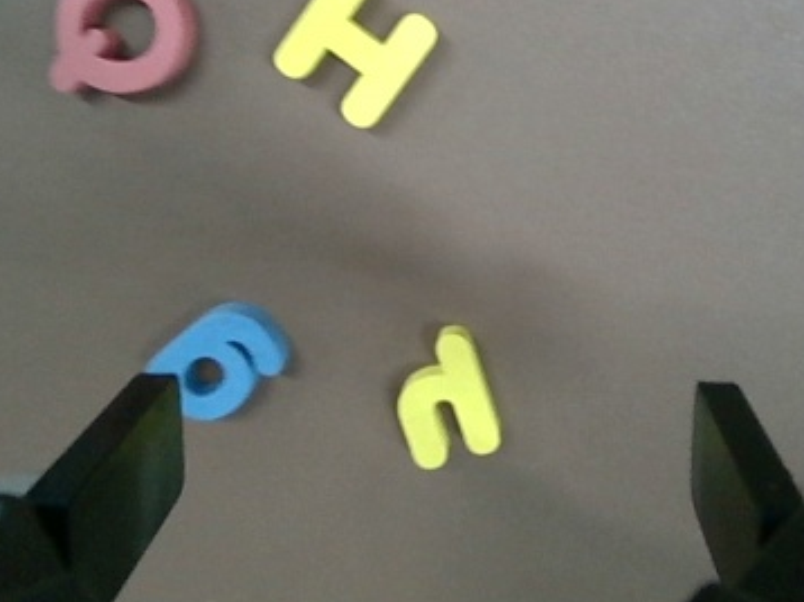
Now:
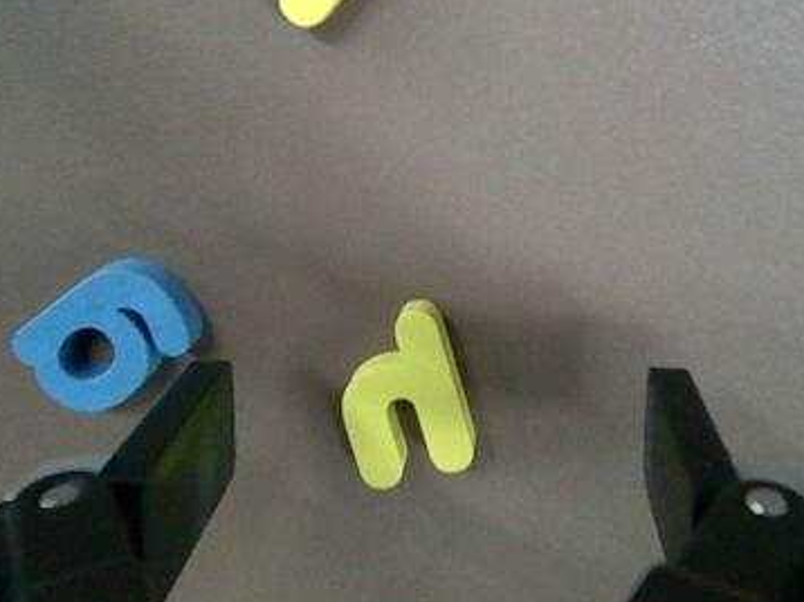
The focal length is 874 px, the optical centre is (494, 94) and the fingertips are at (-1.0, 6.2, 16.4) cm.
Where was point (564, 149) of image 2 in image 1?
[560, 207]
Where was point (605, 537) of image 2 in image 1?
[600, 499]
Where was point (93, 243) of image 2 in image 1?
[203, 292]
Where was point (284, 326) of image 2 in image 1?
[352, 349]
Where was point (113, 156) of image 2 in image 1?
[217, 226]
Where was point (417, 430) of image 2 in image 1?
[455, 424]
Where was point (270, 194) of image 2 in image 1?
[338, 250]
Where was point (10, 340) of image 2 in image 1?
[143, 368]
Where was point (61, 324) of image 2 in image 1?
[183, 355]
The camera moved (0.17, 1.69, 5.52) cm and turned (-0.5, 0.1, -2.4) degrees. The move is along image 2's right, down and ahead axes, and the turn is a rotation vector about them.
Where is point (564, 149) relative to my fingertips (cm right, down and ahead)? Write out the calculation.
In image 1: (560, 207)
Lens distortion: small
Without the rotation = (560, 207) rotated by (0.5, -0.1, 2.4) degrees = (554, 202)
Shift in y = 202 - 149 = 53 px
Pixels from centre = 202 - 94 = 108 px
Depth = (focal length * move down - pixels from centre * move ahead) / shift = (874 * 1.69 - 108 * 5.52) / 53 = (1477.06 - 596.16) / 53 = 880.9 / 53 = 16.6 cm
Right of the camera = (x - centre x) * depth / focal length = (564 - 494) * 16.6 / 874 = 1.3 cm
Down from the camera = (y - centre y) * depth / focal length = (149 - 94) * 16.6 / 874 = 1.0 cm
Offset = (right, down, depth) - fingertips = (1.3, 1.0, 16.6) - (-1.0, 6.2, 16.4) = (2.3, -5.2, 0.2) cm
Would the fingertips close on that exact spot? no
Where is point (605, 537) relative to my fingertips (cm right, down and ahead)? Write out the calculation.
In image 1: (600, 499)
Lens distortion: small
Without the rotation = (600, 499) rotated by (0.5, -0.1, 2.4) degrees = (581, 494)
Shift in y = 494 - 537 = -43 px
Pixels from centre = 494 - 94 = 400 px
Depth = (focal length * move down - pixels from centre * move ahead) / shift = (874 * 1.69 - 400 * 5.52) / (-43) = (1477.06 - 2208) / (-43) = -730.94 / (-43) = 17.0 cm
Right of the camera = (x - centre x) * depth / focal length = (605 - 494) * 17.0 / 874 = 2.2 cm
Down from the camera = (y - centre y) * depth / focal length = (537 - 94) * 17.0 / 874 = 8.6 cm
Offset = (right, down, depth) - fingertips = (2.2, 8.6, 17.0) - (-1.0, 6.2, 16.4) = (3.2, 2.4, 0.6) cm
Would the fingertips close on that exact spot? no
